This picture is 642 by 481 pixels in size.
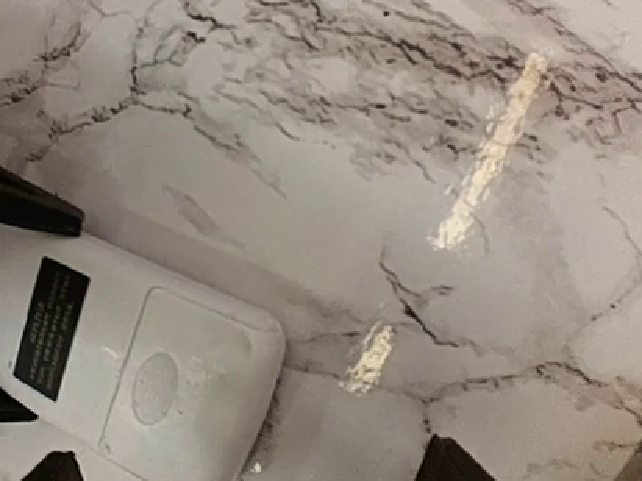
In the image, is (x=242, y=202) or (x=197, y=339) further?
(x=242, y=202)

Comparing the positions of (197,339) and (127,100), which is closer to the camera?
(197,339)

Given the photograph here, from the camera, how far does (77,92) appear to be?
0.524ft

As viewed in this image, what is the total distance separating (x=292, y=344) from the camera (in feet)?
0.456

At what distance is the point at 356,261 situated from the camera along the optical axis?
0.138m

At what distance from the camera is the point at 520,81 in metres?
0.133

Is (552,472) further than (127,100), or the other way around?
(127,100)

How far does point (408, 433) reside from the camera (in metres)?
0.131

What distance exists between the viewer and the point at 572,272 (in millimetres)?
127

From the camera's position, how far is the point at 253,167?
0.477ft

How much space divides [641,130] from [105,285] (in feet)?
0.475

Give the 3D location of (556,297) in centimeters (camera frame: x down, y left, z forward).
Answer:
(1.5, -6.0, 12.7)

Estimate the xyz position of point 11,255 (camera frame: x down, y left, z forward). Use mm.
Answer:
(5, 85, 132)

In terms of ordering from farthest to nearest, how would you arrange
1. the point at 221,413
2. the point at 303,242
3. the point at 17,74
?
the point at 17,74 > the point at 303,242 > the point at 221,413

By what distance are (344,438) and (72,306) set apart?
0.256ft

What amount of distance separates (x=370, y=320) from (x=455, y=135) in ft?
0.171

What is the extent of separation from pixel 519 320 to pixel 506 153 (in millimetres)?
42

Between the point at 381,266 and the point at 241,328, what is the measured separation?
0.040m

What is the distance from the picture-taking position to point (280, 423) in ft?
0.452

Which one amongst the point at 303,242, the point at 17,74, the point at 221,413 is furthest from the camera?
the point at 17,74

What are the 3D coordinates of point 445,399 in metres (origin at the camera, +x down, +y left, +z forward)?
(0.040, -0.032, 0.130)

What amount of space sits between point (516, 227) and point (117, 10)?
14.1 cm

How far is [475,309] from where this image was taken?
131 millimetres
